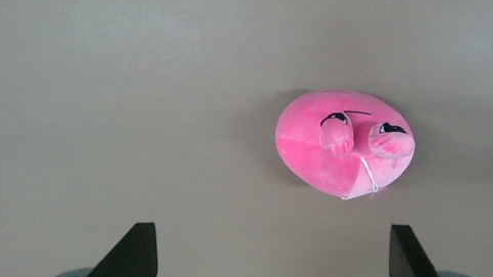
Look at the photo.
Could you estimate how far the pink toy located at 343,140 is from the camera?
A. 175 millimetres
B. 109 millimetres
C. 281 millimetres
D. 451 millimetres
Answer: D. 451 millimetres
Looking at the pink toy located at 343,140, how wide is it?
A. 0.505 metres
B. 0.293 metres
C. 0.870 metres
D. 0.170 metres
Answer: D. 0.170 metres
